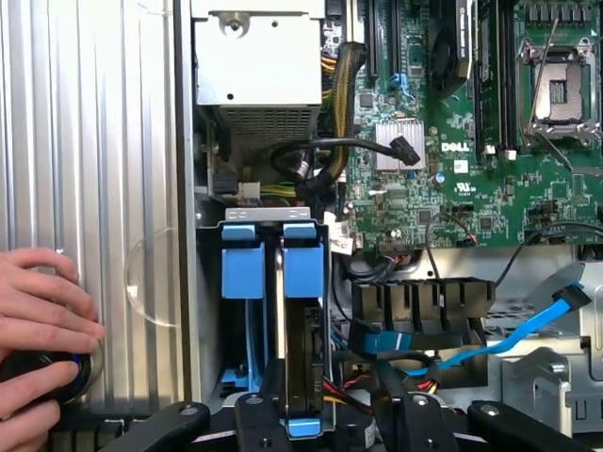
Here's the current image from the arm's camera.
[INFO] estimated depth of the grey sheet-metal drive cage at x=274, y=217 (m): 0.194
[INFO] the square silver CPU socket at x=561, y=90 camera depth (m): 0.349
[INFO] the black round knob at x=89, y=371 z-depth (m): 0.326
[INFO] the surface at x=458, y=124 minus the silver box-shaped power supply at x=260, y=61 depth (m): 0.159
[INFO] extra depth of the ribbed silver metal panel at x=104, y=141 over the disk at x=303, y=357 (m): 0.147
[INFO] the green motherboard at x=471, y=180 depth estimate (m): 0.344
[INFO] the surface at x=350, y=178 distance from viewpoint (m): 0.337
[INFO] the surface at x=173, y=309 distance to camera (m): 0.352
